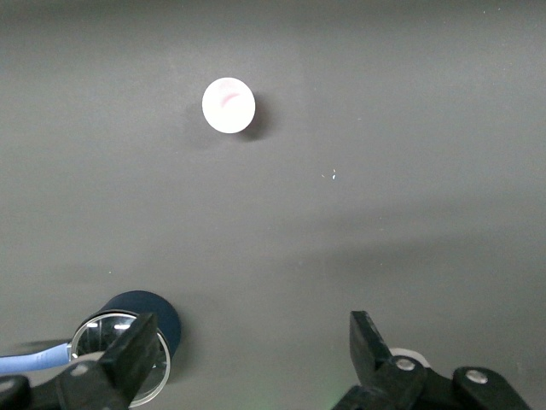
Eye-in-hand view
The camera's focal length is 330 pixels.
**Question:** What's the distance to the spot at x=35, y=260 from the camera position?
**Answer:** approx. 60.7 cm

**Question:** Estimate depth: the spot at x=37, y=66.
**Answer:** approx. 53.7 cm

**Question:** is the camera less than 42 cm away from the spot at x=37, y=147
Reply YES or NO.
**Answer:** NO

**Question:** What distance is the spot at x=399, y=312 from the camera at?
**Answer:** approx. 61.6 cm

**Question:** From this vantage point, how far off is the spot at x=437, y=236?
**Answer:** approx. 58.5 cm

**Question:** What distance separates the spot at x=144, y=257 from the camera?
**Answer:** approx. 60.3 cm

